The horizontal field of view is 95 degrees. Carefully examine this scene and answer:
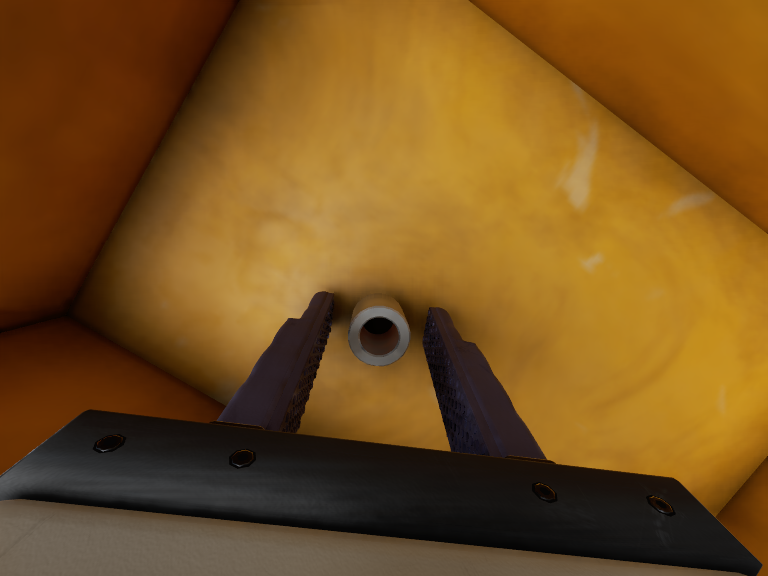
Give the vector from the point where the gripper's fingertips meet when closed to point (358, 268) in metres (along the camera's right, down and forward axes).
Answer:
(-0.013, -0.030, 0.005)

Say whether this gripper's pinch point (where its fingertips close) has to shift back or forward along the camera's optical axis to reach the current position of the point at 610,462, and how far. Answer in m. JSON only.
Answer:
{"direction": "forward", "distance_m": 0.031}

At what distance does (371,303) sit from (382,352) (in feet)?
0.086

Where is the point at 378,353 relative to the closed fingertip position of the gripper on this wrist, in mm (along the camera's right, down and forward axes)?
(0, 16, -25)

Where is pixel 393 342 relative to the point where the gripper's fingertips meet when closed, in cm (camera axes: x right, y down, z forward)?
(0.8, 1.1, -1.8)

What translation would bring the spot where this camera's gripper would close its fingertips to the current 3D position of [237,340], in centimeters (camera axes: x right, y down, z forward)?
(-8.7, 1.4, 0.9)

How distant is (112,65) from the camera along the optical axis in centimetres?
14.5

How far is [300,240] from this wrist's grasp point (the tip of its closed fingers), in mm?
66

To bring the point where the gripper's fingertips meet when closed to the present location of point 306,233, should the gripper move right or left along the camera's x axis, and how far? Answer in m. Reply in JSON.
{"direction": "left", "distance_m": 0.043}

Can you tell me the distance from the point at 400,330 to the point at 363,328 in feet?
0.130

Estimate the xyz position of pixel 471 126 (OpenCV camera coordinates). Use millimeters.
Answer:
(50, -93, 203)

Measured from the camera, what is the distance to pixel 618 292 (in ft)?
0.723

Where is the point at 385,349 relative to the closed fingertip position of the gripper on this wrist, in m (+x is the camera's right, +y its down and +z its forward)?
(0.004, 0.015, -0.020)

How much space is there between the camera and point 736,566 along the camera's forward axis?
0.061m

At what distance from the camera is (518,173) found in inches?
8.17

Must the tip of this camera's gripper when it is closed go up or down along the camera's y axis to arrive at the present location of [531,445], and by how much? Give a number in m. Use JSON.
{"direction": "down", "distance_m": 0.026}

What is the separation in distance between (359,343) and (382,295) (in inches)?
1.55

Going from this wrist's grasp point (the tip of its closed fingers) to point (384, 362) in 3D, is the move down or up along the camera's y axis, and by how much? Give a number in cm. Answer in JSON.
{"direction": "down", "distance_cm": 2.0}

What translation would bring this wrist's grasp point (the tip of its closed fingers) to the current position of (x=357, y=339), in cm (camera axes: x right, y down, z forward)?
(-1.1, 0.8, -3.0)

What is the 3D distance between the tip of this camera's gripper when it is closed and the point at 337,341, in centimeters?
3.2
